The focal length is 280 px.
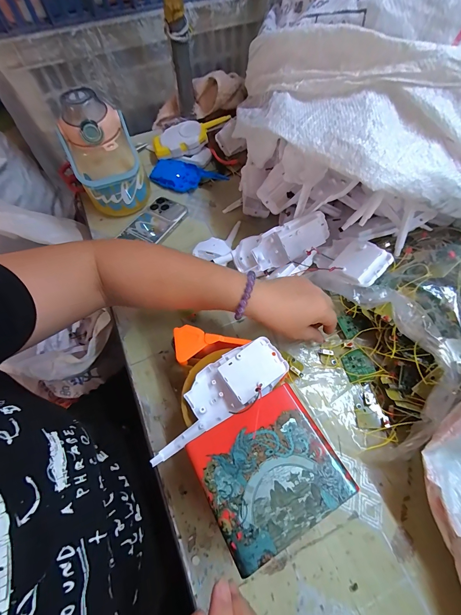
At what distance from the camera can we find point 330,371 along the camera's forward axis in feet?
1.232

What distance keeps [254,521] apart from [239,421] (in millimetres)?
77

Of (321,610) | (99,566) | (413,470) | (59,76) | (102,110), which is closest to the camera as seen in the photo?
(99,566)

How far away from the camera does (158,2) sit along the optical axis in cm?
57.0

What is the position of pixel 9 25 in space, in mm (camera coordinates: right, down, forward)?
(-455, -579, 570)

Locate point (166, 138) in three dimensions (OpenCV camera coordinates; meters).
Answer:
(-0.132, -0.349, 0.571)

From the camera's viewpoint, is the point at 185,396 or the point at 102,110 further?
the point at 102,110

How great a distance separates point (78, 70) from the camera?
0.598 meters

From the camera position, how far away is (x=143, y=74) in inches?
26.35

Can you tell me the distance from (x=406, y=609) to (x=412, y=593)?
15mm

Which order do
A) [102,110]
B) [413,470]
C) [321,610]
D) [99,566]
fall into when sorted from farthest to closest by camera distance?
[102,110]
[413,470]
[321,610]
[99,566]

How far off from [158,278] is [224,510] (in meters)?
0.228

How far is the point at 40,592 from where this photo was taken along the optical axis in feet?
0.594

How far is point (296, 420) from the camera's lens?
0.264 m

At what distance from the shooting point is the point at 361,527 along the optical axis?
297mm

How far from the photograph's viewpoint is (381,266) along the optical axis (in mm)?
327

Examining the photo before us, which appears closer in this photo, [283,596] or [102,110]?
[283,596]

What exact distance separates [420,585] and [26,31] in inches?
41.05

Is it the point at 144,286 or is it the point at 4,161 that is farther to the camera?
the point at 4,161

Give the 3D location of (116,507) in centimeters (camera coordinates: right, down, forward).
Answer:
(-11.8, 20.7, 28.7)

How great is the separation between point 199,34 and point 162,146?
0.306m

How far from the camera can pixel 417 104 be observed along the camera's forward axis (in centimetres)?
27.0

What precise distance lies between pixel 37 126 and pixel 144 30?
33.7 cm
